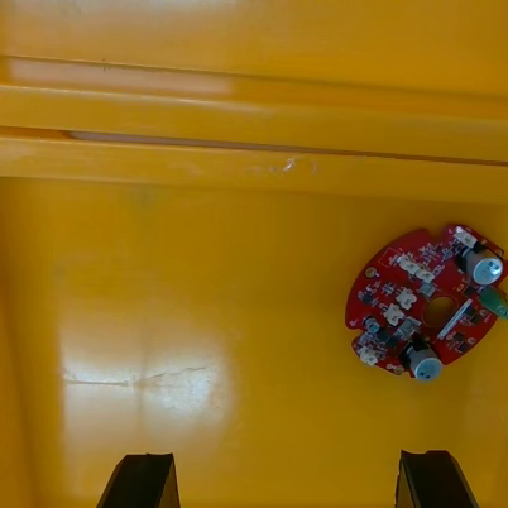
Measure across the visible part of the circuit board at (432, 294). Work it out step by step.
True size ≈ 9.4 cm
Opposite edges: (356, 353), (496, 245)
Size in the image = √((496 − 356)² + (353 − 245)²) = 177 px
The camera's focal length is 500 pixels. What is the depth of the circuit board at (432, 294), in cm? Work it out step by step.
Depth = focal length × true size / size in the image = 500 × 9.4 / 177 = 26.6 cm
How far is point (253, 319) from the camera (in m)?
0.275
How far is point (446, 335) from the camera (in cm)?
27.9
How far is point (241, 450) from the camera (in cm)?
30.8
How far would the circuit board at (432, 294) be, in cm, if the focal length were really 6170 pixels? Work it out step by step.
Depth = focal length × true size / size in the image = 6170 × 9.4 / 177 = 327.7 cm
